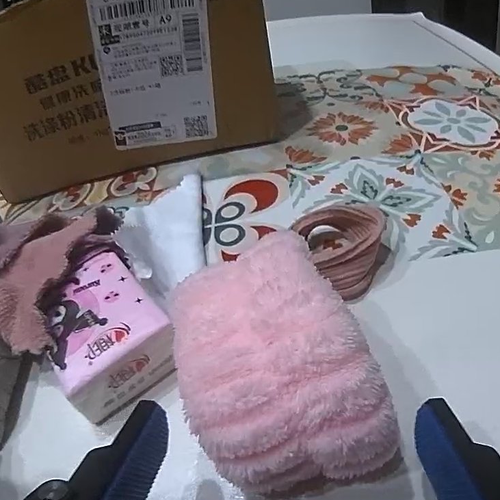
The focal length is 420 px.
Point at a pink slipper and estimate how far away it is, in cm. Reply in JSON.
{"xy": [285, 393], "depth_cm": 10.3}
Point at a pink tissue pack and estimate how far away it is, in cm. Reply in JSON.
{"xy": [114, 340], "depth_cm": 14.8}
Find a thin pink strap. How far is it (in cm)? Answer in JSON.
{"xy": [346, 260], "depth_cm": 17.7}
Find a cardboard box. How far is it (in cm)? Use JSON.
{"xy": [23, 81], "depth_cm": 21.3}
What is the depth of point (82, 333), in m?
0.15
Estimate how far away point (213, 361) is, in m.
0.11
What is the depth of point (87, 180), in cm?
28.3
